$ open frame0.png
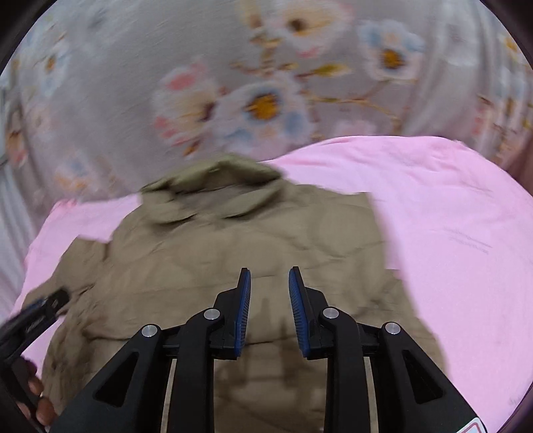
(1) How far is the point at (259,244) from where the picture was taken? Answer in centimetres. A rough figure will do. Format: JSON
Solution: {"answer_cm": 25}
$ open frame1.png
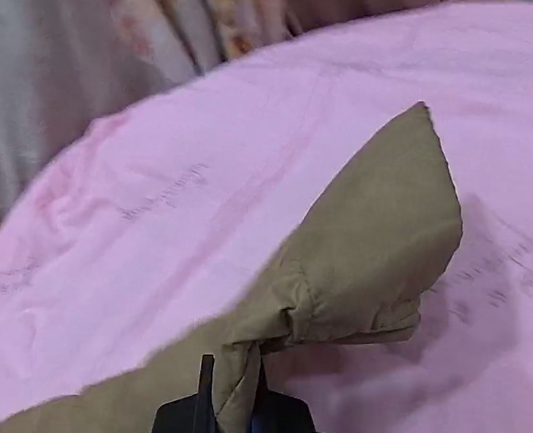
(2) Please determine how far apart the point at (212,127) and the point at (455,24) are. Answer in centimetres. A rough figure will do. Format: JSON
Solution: {"answer_cm": 28}
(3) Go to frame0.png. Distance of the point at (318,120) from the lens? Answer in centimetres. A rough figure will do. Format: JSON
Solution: {"answer_cm": 41}
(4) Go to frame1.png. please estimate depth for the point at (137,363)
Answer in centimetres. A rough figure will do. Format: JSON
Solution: {"answer_cm": 23}
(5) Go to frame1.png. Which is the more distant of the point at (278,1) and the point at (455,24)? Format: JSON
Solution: {"answer": "point at (278,1)"}
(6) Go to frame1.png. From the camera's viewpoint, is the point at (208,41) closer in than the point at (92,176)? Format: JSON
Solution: {"answer": false}
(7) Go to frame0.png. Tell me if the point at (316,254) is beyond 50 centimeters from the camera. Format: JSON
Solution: {"answer": false}
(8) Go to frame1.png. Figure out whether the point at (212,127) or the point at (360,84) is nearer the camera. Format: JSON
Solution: {"answer": "point at (360,84)"}
